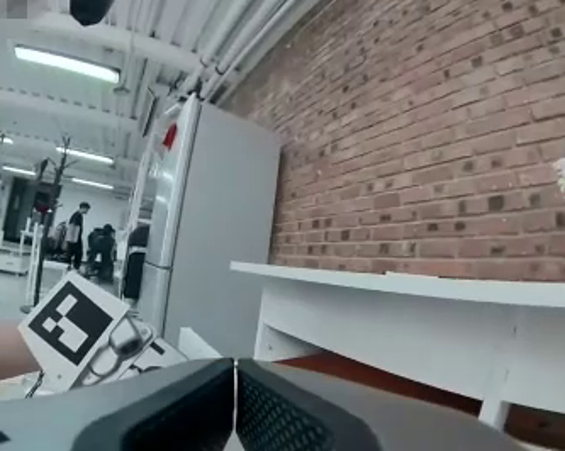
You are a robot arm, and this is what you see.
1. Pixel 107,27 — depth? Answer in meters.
The distance between the lens and pixel 107,27 is 1.93 m.
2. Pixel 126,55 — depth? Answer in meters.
The distance between the lens and pixel 126,55 is 2.43 m.
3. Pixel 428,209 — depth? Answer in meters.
The distance between the lens and pixel 428,209 is 0.83 m.
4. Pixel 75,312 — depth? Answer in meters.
The distance between the lens and pixel 75,312 is 0.16 m.
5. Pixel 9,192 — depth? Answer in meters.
The distance between the lens and pixel 9,192 is 3.14 m.
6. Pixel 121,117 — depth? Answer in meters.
The distance between the lens and pixel 121,117 is 3.81 m.
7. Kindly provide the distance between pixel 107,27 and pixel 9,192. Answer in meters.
A string stretched from pixel 107,27 to pixel 9,192 would measure 3.75 m.
